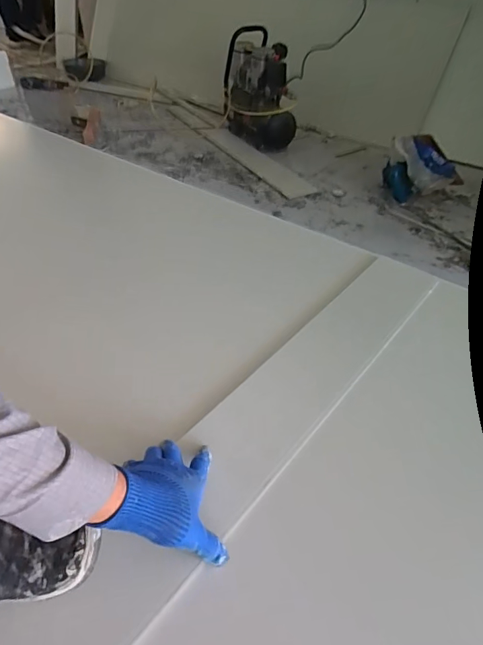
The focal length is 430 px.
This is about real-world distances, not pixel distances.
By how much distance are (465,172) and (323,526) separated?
64.09 inches

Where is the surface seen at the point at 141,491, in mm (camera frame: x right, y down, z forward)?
(-95, 160, 408)

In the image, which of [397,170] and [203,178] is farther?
[203,178]

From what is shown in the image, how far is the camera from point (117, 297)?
1307 mm

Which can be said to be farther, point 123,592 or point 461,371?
point 461,371

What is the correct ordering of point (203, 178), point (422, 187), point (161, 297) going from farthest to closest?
point (203, 178), point (422, 187), point (161, 297)

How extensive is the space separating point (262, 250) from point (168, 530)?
827 millimetres

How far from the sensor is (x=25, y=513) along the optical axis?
323mm

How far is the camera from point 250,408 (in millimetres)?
630

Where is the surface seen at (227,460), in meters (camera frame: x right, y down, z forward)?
(-0.018, 0.183, 0.569)

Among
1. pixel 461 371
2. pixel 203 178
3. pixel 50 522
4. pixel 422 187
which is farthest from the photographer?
pixel 203 178

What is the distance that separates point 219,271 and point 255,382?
0.560m

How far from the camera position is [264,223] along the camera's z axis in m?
1.133

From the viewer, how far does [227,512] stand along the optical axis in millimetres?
522

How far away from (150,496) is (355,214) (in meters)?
1.322

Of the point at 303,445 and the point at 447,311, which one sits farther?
the point at 447,311

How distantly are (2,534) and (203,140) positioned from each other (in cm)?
192.8

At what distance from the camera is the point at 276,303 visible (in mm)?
1115

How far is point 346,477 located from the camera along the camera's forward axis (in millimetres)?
609

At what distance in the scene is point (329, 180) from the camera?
1.651m

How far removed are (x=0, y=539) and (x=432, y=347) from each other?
0.791 metres

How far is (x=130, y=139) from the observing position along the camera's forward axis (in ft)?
6.650

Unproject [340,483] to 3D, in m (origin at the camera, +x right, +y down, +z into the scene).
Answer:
(0.138, 0.225, 0.603)
